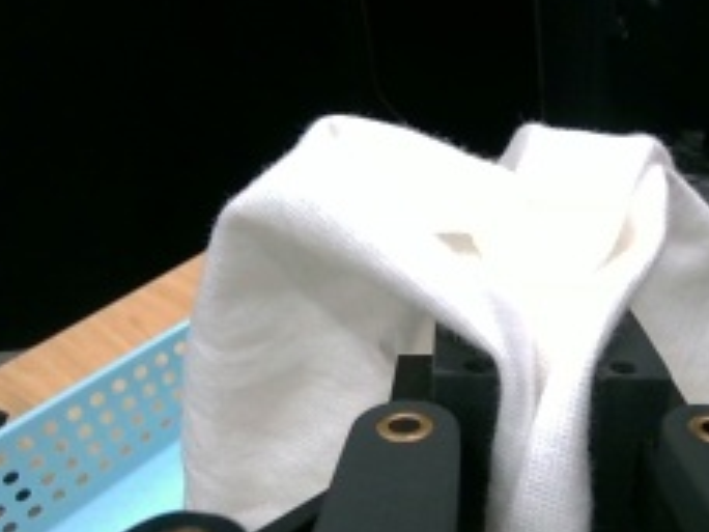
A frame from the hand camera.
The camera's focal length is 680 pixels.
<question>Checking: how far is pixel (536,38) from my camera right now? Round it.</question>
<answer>~1.4 m</answer>
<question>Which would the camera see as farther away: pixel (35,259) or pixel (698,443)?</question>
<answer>pixel (35,259)</answer>
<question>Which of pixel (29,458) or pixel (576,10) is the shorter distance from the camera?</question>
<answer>pixel (29,458)</answer>
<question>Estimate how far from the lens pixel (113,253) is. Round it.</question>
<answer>~1.3 m</answer>
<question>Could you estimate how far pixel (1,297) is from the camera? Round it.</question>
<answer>~1.2 m</answer>
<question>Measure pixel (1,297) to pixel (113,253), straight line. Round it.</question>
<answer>~0.2 m</answer>
